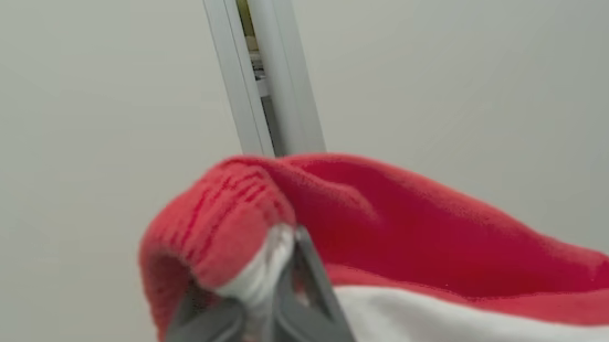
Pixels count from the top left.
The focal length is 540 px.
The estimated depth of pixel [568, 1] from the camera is 0.698 m.
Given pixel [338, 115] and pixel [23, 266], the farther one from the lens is pixel [338, 115].
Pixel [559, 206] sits 0.690 m from the camera.
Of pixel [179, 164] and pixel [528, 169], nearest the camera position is pixel [179, 164].
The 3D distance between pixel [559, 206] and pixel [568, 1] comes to 0.253 m.
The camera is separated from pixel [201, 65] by 0.511 m.
